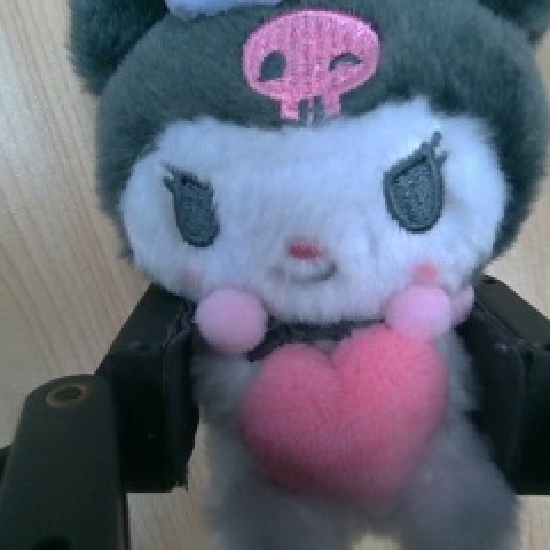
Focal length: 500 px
### the depth at the pink heart located at (x=344, y=413)? Answer in centimeters. A rough figure will do.
roughly 7 centimeters

